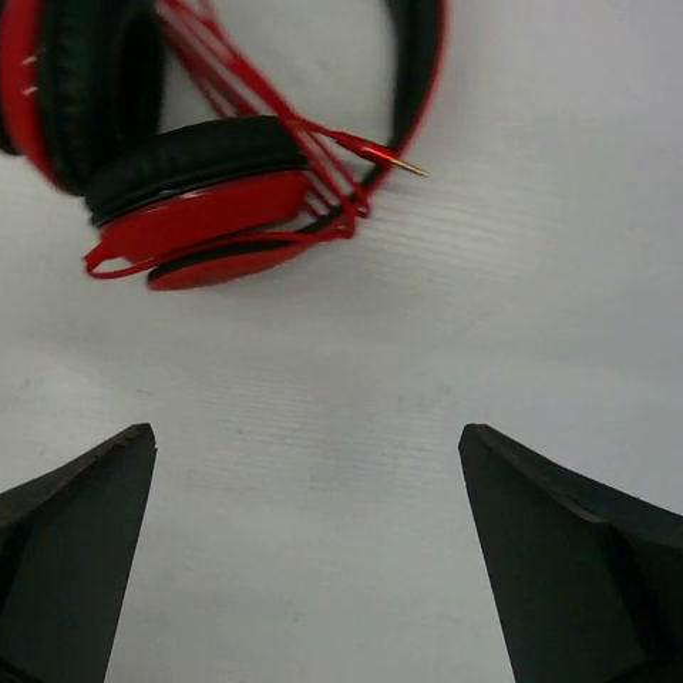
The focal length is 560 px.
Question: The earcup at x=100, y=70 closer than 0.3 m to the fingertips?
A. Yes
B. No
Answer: A

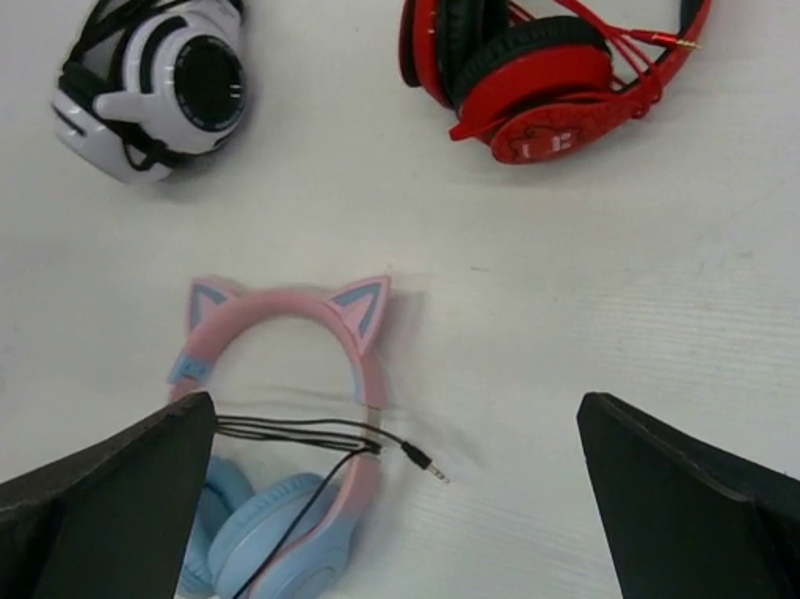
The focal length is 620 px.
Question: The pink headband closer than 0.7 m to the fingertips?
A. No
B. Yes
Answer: B

